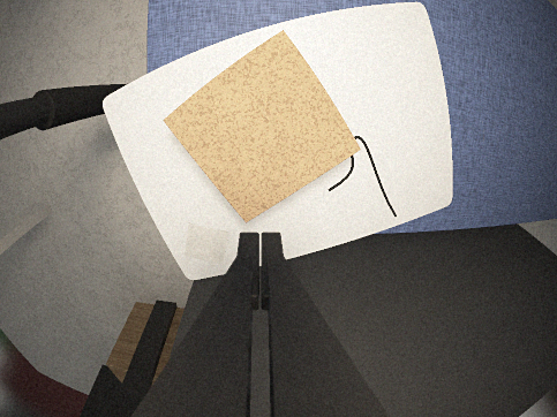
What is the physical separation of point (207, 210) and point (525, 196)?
0.899 meters

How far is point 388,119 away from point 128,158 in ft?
1.626

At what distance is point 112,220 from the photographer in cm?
124.6

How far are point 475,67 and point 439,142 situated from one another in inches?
7.73

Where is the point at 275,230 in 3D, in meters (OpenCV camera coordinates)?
(-0.007, 0.045, 0.510)

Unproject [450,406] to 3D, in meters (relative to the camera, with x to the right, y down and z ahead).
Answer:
(0.412, 0.469, 0.378)

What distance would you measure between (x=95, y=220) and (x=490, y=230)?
7.523ft

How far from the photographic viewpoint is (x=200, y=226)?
1.617 feet

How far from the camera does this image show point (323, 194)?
47.9 centimetres

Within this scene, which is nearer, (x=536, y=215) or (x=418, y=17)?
(x=418, y=17)

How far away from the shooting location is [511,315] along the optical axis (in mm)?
580

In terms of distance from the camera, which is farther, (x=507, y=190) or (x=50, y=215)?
(x=50, y=215)

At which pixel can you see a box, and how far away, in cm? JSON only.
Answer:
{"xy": [263, 128], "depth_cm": 34.9}

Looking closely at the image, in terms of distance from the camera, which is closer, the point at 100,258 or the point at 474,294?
the point at 474,294

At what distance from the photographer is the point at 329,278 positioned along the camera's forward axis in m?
0.826

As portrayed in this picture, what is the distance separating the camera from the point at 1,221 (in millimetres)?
1212

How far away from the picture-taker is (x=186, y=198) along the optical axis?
0.468 meters

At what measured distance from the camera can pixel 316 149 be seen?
0.367 meters

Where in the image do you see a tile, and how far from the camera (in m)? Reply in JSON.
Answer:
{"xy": [205, 243], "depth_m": 0.512}
